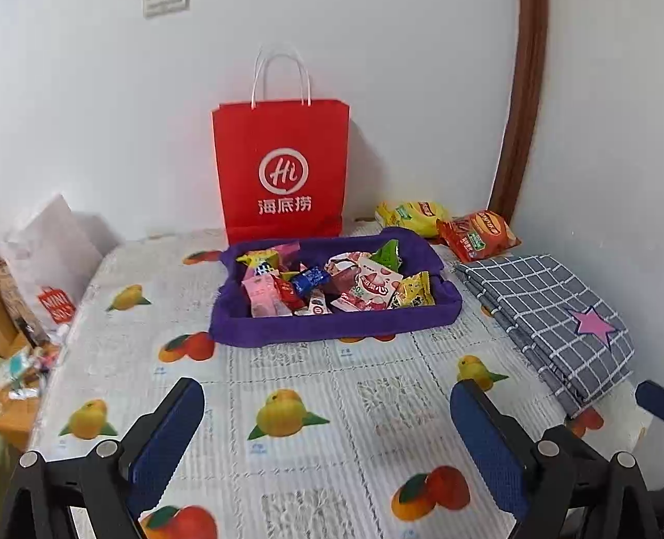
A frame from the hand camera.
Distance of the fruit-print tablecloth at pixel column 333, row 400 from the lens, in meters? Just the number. 0.334
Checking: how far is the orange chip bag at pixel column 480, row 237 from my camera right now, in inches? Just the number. 23.6
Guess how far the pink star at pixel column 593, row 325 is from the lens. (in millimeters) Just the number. 402
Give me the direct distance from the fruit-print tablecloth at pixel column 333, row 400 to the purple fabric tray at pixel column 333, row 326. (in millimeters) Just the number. 102
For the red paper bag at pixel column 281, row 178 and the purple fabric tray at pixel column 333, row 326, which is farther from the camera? red paper bag
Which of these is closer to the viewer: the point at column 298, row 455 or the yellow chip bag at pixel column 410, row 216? point at column 298, row 455
